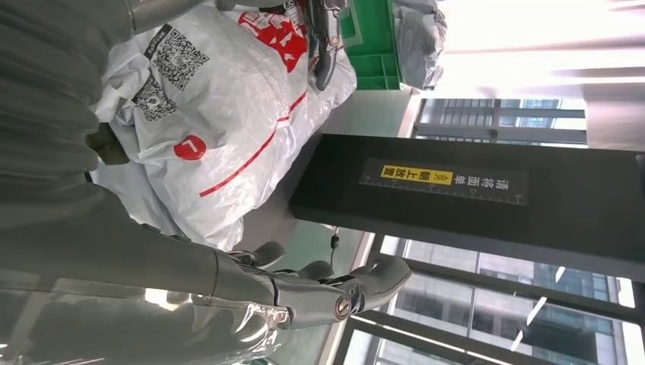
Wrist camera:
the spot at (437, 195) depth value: 38.7 centimetres.
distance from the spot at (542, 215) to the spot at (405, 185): 14.8 centimetres.
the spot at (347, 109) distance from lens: 59.7 centimetres.
